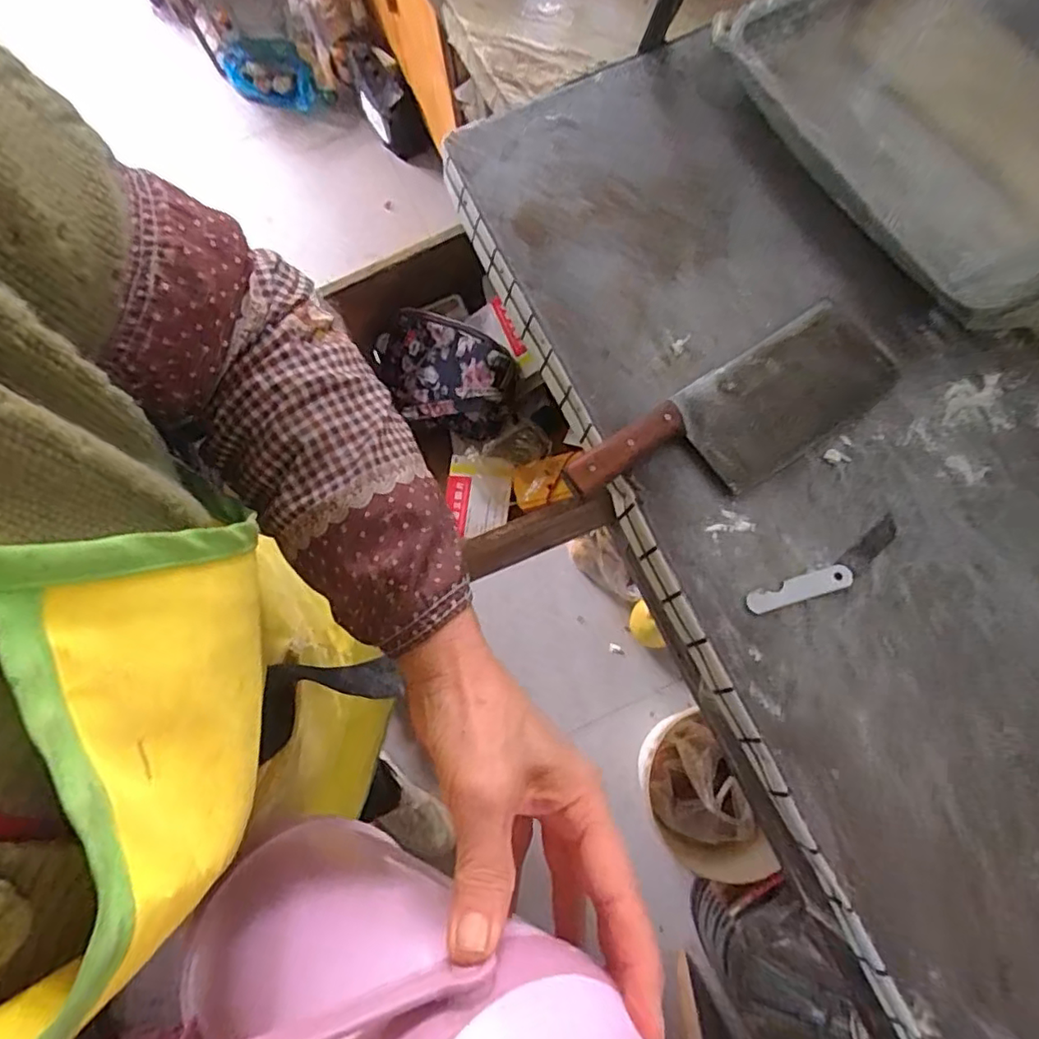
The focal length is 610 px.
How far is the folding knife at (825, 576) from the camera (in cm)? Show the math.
Edge pixels: (747, 611), (896, 528)
Real span across the view ~ 13.8 cm
Span in the image = sqrt((896 - 747)**2 + (611 - 528)**2) = 171 px
Depth = focal length * real span / span in the image = 610 * 13.8 / 171 = 49.2 cm
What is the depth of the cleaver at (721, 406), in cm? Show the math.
Edge pixels: (577, 493), (851, 317)
Real span across the view ~ 27.7 cm
Span in the image = sqrt((851 - 577)**2 + (493 - 317)**2) = 326 px
Depth = focal length * real span / span in the image = 610 * 27.7 / 326 = 51.8 cm
